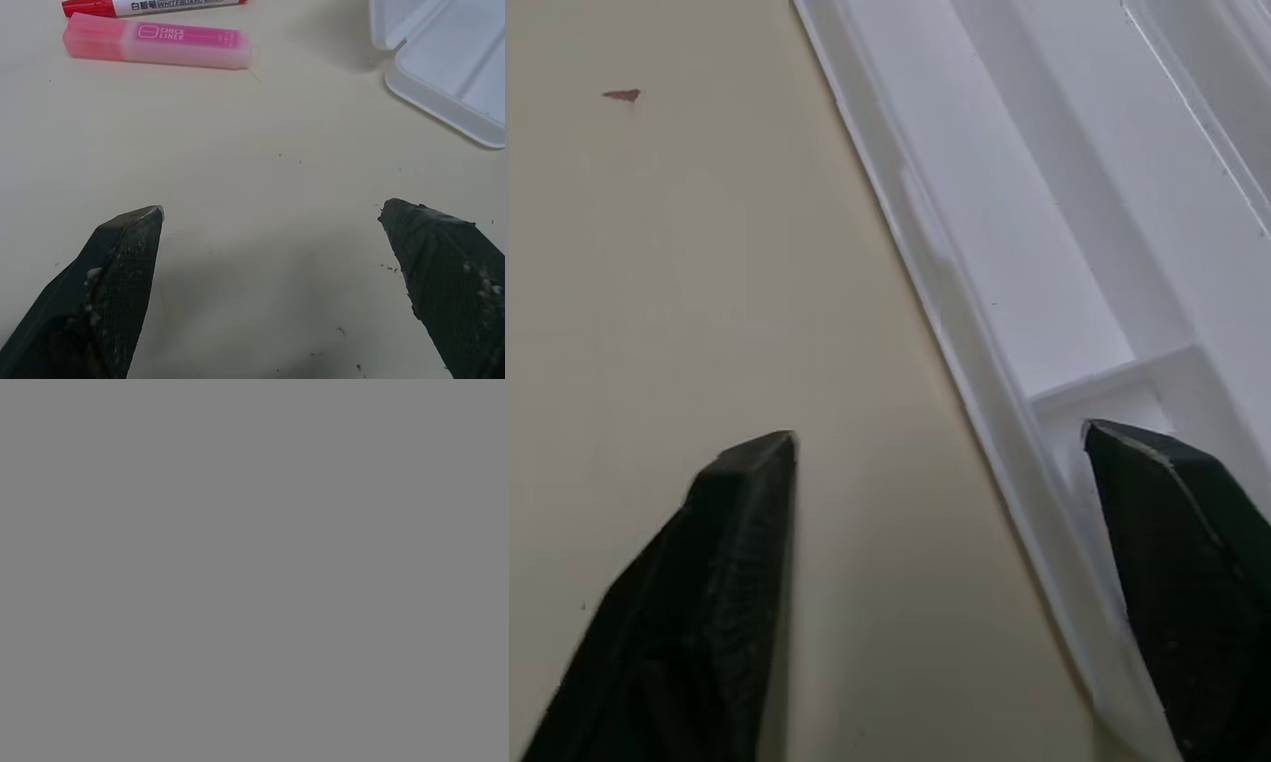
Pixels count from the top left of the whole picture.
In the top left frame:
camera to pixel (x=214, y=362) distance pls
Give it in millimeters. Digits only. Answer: 115
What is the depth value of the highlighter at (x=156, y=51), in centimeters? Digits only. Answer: 18.5
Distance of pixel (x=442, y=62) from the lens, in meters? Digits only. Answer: 0.206
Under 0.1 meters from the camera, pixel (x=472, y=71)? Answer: No.
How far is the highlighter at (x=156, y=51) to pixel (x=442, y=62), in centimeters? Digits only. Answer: 17.5
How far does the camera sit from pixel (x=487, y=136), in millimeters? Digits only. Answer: 189
